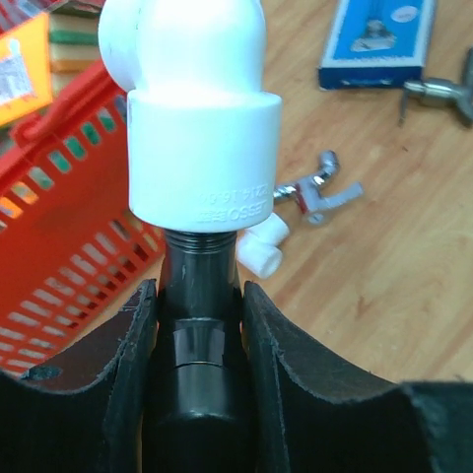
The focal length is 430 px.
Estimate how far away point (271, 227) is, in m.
0.42
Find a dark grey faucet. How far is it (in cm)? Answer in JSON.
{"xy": [439, 93], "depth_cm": 44.2}
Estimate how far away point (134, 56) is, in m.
0.09
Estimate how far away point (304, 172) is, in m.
0.48
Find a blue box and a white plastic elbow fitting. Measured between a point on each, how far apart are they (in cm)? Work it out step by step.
Blue box: pixel (375, 54), depth: about 48.5 cm
White plastic elbow fitting: pixel (259, 255), depth: about 41.2 cm
Difference in the image plane: about 26.9 cm
Depth difference = 48.5 - 41.2 = 7.3 cm
Total distance = sqrt(difference in the image plane^2 + depth difference^2) = sqrt(26.9^2 + 7.3^2) = 27.9 cm
